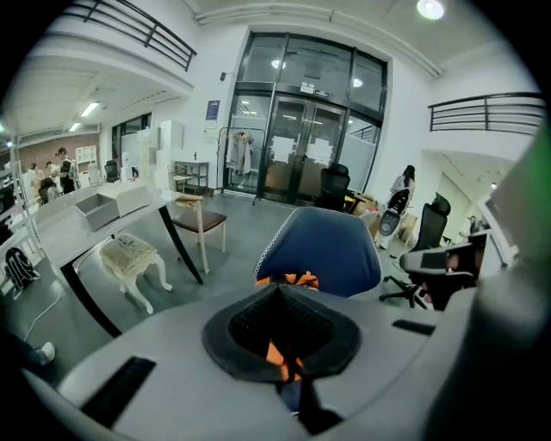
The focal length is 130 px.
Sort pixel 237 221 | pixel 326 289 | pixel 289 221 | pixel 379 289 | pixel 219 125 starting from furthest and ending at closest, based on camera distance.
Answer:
pixel 219 125
pixel 237 221
pixel 379 289
pixel 326 289
pixel 289 221

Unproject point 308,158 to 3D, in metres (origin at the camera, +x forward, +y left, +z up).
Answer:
(2.726, -0.758, 1.421)

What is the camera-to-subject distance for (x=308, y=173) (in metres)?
2.856

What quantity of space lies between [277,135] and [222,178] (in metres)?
1.661

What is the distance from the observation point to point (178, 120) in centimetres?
226.6

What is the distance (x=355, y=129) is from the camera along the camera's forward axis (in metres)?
2.385

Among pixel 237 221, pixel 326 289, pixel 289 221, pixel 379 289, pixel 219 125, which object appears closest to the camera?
pixel 289 221

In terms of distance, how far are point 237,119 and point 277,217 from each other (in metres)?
2.532

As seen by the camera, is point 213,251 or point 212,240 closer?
point 213,251

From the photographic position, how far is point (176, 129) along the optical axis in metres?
2.171

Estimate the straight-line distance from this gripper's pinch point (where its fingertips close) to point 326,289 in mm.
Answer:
426

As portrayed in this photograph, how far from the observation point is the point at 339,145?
2.525 meters

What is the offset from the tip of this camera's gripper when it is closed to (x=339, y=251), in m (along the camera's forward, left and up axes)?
(0.294, -0.208, -0.051)

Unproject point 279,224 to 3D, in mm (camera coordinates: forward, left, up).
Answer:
(2125, -71, -58)

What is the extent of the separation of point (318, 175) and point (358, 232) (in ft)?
9.099

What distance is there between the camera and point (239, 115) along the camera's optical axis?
99.38 inches

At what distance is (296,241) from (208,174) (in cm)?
313.1

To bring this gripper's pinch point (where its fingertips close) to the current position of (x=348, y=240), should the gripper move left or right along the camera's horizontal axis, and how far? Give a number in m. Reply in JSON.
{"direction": "right", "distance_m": 0.238}

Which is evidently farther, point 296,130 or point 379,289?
point 296,130

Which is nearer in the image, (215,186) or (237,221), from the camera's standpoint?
(237,221)

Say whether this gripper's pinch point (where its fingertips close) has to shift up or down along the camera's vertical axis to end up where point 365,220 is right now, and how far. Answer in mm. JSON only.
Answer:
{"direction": "up", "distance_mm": 59}

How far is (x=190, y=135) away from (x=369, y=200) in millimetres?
4290

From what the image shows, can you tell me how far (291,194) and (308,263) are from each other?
2808 mm

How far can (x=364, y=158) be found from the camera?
2.607 metres

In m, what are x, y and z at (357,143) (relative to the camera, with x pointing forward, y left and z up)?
(2.497, -1.944, 1.826)

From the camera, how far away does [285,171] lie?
2.896 m

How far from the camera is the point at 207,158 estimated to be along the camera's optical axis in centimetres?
264.5
